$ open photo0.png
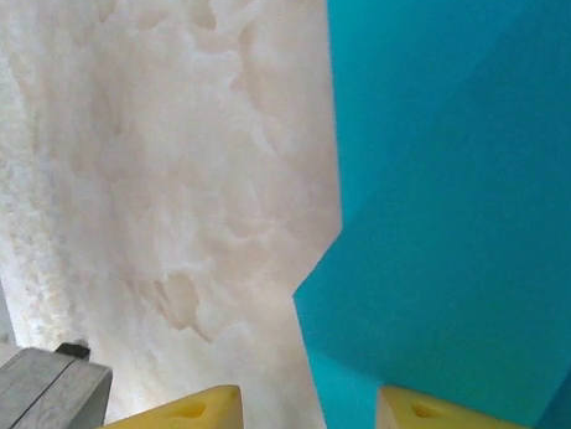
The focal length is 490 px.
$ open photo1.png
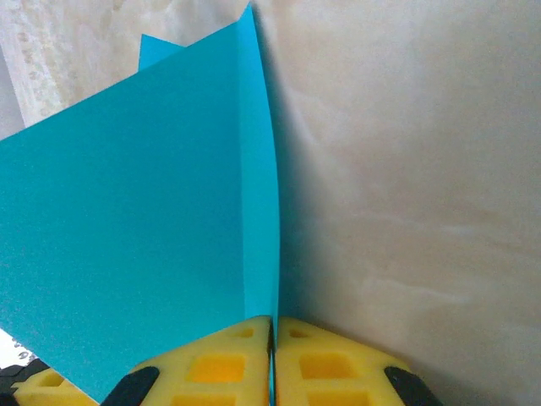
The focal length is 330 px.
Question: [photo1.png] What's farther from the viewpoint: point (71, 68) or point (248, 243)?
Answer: Point (71, 68) is more distant.

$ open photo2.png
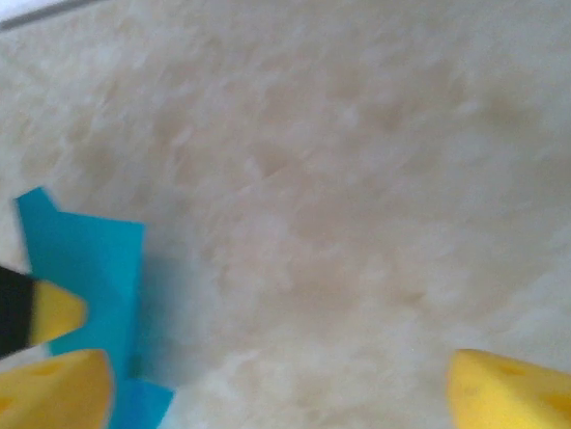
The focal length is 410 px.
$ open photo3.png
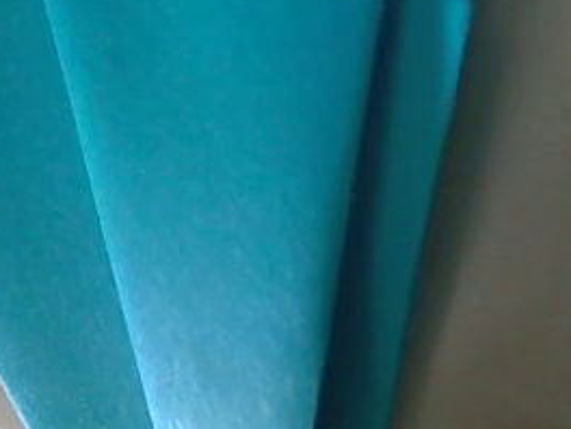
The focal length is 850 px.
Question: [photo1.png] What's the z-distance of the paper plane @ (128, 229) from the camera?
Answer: It's roughly 8.8 centimeters from the lens.

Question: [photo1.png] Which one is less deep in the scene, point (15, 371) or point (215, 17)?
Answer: Point (215, 17) is the nearer one.

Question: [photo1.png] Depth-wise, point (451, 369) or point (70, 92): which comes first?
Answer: The nearer one is point (451, 369).

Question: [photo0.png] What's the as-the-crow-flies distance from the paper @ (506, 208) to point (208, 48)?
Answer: ~10.5 centimeters

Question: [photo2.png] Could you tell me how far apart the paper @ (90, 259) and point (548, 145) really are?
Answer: It's about 29.3 centimeters.

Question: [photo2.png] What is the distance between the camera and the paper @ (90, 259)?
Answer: About 26.2 centimeters from the camera.

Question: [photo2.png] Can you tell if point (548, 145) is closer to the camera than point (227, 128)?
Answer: Yes.

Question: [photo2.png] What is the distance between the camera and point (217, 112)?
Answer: 36.7 centimeters, roughly.

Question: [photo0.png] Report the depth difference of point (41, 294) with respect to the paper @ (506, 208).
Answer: Roughly 36.2 centimeters.

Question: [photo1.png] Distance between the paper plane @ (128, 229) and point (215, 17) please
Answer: My estimate is 6.1 centimeters.

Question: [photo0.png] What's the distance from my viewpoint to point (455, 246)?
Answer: The camera is 7.2 centimeters from point (455, 246).

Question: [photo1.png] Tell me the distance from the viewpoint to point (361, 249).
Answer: 7.1 centimeters.

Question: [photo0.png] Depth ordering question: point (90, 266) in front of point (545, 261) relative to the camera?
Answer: No.

